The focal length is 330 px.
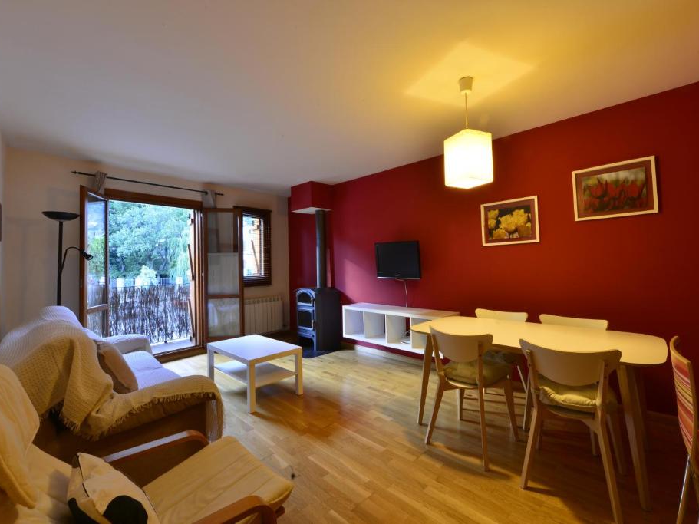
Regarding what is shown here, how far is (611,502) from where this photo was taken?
5.07ft

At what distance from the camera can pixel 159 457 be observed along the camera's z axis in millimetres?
1560

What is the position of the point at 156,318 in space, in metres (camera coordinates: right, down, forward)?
(-3.06, 0.89, 5.25)

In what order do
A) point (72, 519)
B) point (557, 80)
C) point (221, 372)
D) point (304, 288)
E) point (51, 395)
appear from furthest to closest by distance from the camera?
1. point (304, 288)
2. point (221, 372)
3. point (557, 80)
4. point (51, 395)
5. point (72, 519)

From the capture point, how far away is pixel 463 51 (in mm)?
1912

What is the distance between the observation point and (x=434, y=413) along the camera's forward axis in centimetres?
224

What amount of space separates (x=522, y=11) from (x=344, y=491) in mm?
2721

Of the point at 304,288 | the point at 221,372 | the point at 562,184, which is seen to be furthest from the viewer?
the point at 304,288

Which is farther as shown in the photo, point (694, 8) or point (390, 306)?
point (390, 306)

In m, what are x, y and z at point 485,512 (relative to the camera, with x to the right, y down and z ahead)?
(0.70, 1.28, 1.64)

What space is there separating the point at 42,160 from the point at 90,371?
3315mm

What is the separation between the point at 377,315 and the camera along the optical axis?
169 inches

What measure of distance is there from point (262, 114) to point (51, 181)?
274 centimetres

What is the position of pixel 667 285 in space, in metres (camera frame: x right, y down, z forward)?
(2.43, 0.17, 2.41)

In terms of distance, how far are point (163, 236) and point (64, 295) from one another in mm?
1949

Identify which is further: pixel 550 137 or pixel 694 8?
pixel 550 137

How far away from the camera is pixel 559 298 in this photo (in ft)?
9.62

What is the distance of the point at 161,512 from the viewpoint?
1.28 m

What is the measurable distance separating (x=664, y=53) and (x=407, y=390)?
10.3 feet

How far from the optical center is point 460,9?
1596 millimetres

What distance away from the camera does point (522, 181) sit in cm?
316

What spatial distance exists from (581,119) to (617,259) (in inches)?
49.5
